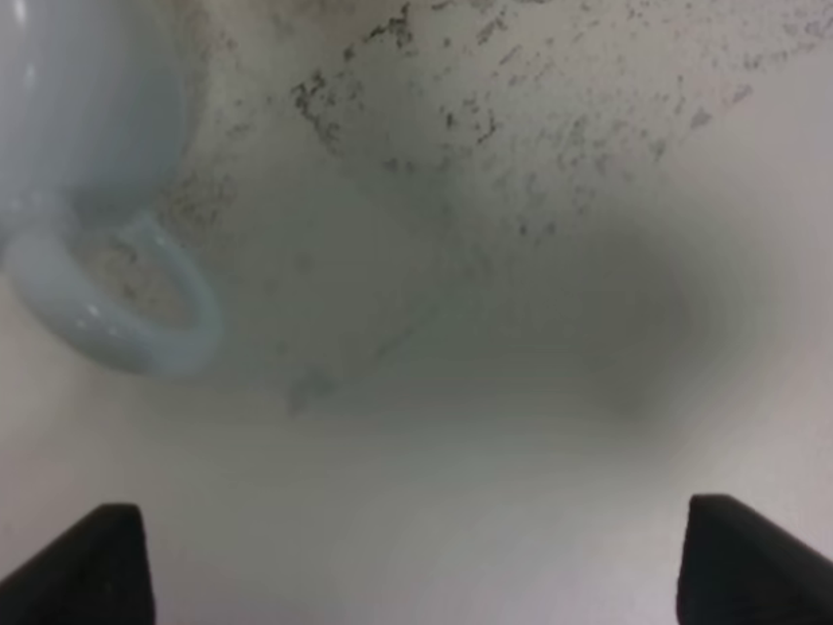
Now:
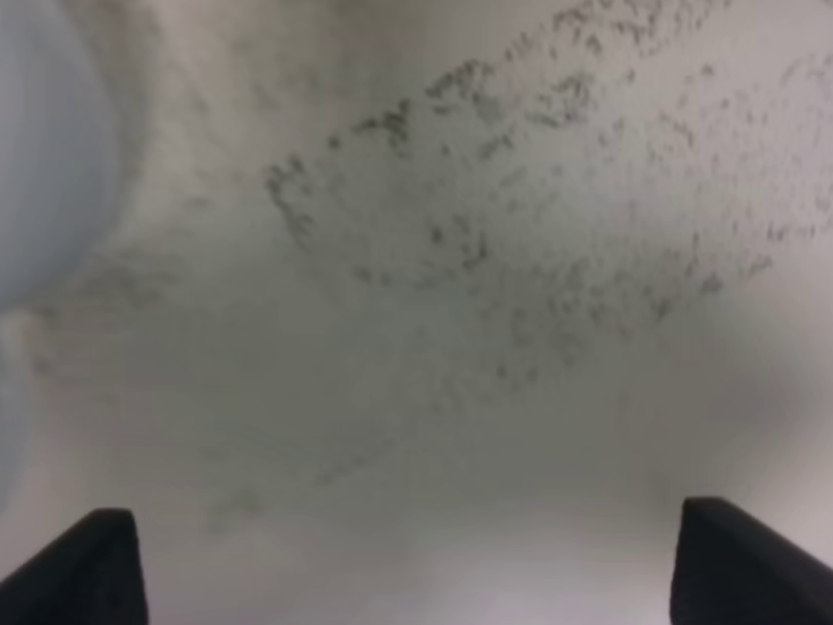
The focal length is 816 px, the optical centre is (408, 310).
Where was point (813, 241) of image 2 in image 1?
[787, 63]
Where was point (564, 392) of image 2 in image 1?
[583, 239]
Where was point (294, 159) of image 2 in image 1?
[316, 75]
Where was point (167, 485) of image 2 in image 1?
[254, 375]
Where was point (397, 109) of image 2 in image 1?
[400, 14]
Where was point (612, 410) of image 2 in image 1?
[628, 247]
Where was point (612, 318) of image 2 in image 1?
[616, 165]
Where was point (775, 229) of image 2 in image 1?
[751, 59]
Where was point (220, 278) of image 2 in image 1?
[270, 190]
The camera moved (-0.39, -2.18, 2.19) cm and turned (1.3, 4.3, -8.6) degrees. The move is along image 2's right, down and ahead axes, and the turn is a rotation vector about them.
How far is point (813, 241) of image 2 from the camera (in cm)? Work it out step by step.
Match in image 1: (787, 63)
Lens distortion: small
Corrected for the turn = (787, 63) rotated by (-1.3, -4.3, 8.6) degrees = (743, 143)
Shift in y = 143 - 241 = -98 px
Pixels from centre = 143 - 310 = -167 px
Depth = (focal length · move down - pixels from centre · move ahead) / shift = (816 · (-2.18) - (-167) · 2.19) / (-98) = (-1778.88 - (-365.73)) / (-98) = -1413.15 / (-98) = 14.4 cm
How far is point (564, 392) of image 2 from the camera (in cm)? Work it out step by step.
Match in image 1: (583, 239)
Lens distortion: small
Corrected for the turn = (583, 239) rotated by (-1.3, -4.3, 8.6) degrees = (527, 280)
Shift in y = 280 - 392 = -112 px
Pixels from centre = 280 - 310 = -30 px
Depth = (focal length · move down - pixels from centre · move ahead) / shift = (816 · (-2.18) - (-30) · 2.19) / (-112) = (-1778.88 - (-65.7)) / (-112) = -1713.18 / (-112) = 15.3 cm
